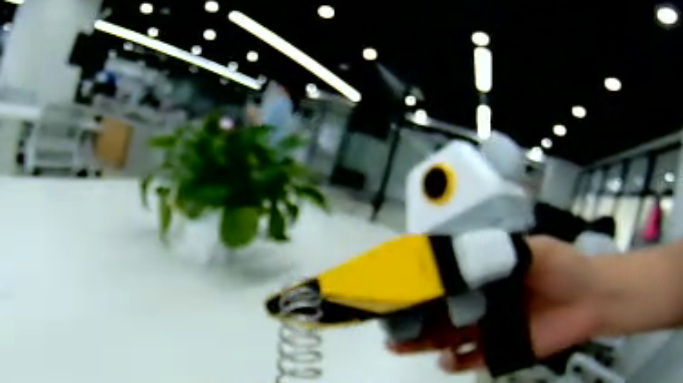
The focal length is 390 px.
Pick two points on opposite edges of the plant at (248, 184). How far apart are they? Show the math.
Real size ≈ 35.2 cm
Opposite edges: (155, 172), (323, 195)
Size in the image = √((323 − 155)² + (195 − 172)²) = 170 px
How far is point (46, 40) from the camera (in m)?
4.081
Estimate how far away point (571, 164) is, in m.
5.251
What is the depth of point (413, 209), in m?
0.250
